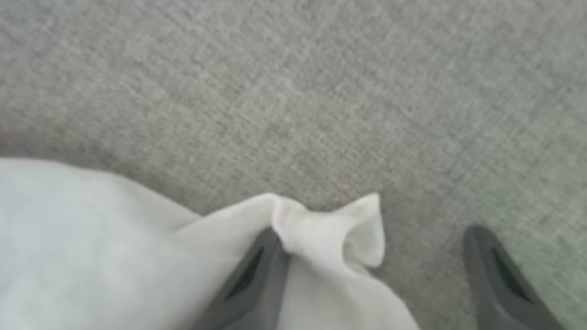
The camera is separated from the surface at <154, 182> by 92 millimeters.
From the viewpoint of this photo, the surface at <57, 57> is 93 millimeters away.
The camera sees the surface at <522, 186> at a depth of 83 millimeters.
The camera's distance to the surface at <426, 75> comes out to 85 millimeters.
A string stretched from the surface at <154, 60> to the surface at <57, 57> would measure 18 millimeters.
